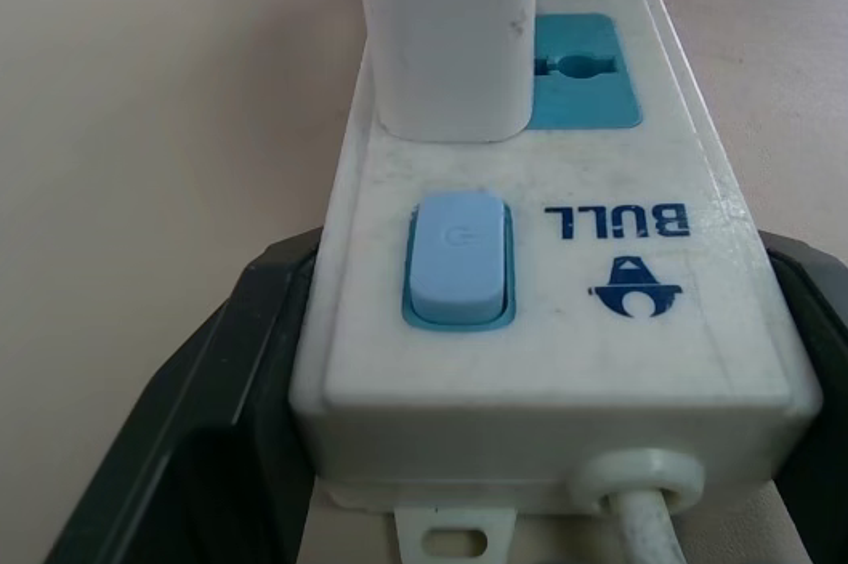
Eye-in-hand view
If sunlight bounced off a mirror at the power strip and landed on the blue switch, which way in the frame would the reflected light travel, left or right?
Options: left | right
left
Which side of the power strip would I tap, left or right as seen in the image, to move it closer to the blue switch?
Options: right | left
right
